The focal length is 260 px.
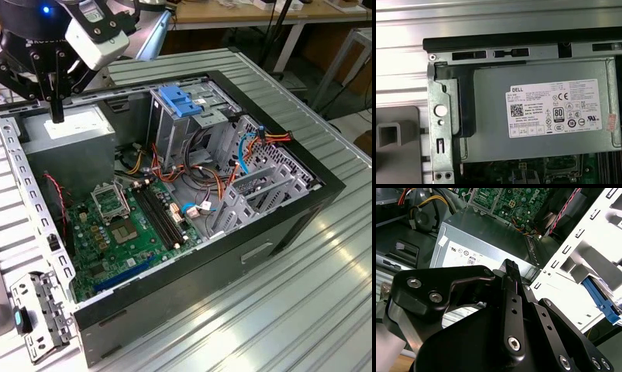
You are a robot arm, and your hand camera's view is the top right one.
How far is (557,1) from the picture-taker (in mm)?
371

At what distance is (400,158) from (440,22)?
0.665ft

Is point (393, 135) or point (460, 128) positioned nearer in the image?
point (460, 128)

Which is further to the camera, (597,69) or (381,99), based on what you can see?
(381,99)

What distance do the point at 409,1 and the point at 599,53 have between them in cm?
29.2

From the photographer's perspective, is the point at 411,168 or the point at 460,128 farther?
the point at 411,168

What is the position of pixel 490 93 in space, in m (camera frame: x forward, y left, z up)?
(0.212, 0.007, -0.001)

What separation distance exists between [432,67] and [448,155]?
69mm

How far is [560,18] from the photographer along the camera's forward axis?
14.62 inches

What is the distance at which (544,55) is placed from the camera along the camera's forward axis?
0.202 meters

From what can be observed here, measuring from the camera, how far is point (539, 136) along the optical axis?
212 mm

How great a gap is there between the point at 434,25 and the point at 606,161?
30.8 centimetres

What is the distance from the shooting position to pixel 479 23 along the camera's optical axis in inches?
14.71

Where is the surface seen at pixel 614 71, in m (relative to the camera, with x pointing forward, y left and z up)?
(0.211, -0.097, 0.017)

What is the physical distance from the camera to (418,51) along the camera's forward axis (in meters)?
0.375

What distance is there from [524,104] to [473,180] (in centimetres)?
18.6

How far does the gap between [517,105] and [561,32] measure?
0.069 metres

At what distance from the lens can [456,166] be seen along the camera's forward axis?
206 mm

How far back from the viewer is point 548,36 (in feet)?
0.660

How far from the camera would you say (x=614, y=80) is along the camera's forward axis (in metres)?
0.211

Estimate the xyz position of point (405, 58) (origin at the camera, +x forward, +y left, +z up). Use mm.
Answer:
(376, 136, 49)
